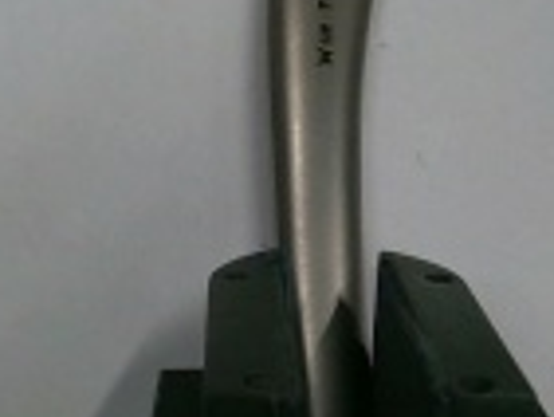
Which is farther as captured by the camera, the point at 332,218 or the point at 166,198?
the point at 166,198

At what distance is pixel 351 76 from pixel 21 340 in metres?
0.060

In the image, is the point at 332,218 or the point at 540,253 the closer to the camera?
the point at 332,218

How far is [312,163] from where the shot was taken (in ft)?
0.367

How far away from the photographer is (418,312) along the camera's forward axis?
0.085 m

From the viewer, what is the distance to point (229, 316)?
0.285 feet

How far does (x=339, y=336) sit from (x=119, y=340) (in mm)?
33

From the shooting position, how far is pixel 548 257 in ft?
0.405

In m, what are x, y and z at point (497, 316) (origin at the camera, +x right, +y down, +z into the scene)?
(0.030, 0.015, 0.118)

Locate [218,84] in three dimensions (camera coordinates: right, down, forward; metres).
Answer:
(-0.009, -0.019, 0.135)

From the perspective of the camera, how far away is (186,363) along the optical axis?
109 mm

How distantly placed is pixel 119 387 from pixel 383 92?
2.35 inches

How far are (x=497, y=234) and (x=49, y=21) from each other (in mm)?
78

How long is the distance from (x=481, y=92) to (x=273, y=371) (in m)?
0.076

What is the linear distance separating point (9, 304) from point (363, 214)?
0.161 feet

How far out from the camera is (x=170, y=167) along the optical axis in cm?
12.7

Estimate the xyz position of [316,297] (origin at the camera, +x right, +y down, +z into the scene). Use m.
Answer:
(0.004, 0.010, 0.097)

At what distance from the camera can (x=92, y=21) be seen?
0.139m

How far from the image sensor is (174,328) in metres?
0.114

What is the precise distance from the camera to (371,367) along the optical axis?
0.313ft
